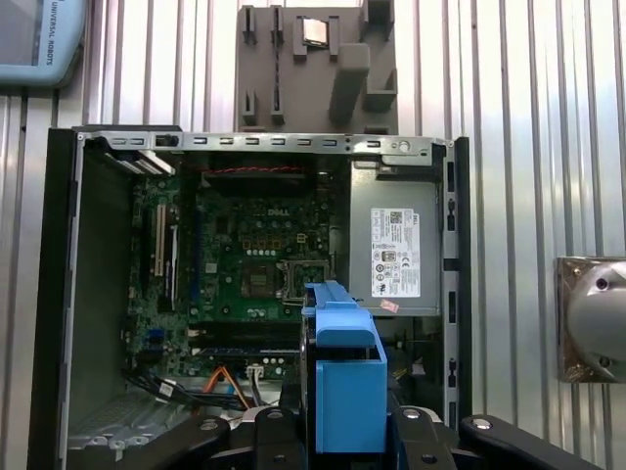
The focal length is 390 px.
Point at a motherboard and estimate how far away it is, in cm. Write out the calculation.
Position in the image: (222, 263)
Opposite edges: (130, 271), (307, 282)
Size in pixels = √((307 - 130)² + (282 - 271)²) = 177 px
Real size ≈ 21.7 cm
Distance = focal length · real size / size in pixels = 390 · 21.7 / 177 = 47.8 cm
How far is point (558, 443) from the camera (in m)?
0.489
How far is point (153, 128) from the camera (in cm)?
35.2
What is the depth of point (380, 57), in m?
0.511
